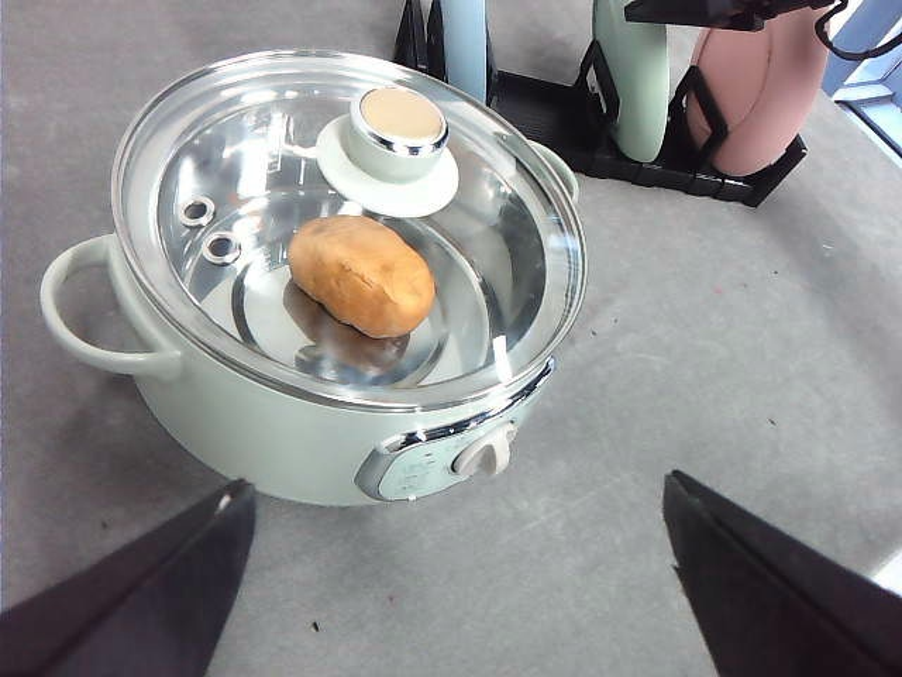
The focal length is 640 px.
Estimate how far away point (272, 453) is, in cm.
31.0
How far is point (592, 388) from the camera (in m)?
0.500
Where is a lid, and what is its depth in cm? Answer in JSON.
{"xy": [217, 177], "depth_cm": 36.9}
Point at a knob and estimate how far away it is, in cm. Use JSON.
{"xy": [486, 454], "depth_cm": 32.5}
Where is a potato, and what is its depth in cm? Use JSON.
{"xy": [348, 261], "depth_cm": 36.4}
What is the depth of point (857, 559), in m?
0.487
